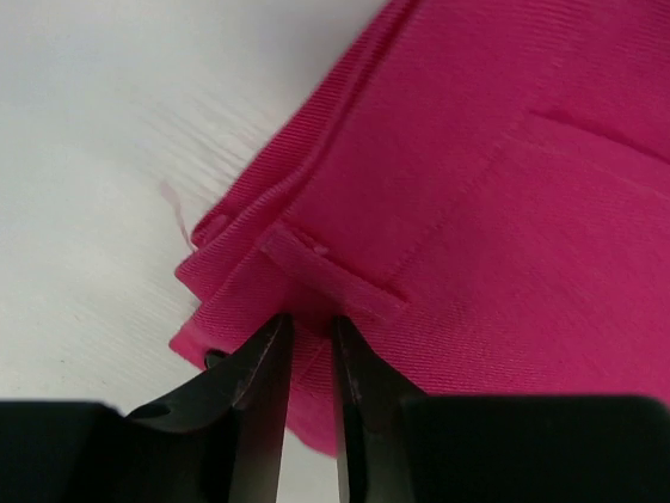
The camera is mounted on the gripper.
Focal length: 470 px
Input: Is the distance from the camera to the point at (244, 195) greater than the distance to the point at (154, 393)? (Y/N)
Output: N
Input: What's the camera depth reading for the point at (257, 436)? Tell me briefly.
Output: Approximately 9.7 cm.
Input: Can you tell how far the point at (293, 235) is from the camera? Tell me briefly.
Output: 16.2 cm, roughly.
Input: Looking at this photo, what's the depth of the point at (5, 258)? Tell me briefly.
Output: Roughly 18.7 cm.
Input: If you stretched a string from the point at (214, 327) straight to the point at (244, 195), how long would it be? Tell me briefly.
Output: 5.2 cm
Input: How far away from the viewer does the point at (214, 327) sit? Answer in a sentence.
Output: Its depth is about 17.6 cm.
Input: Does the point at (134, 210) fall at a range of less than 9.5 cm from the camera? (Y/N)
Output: N
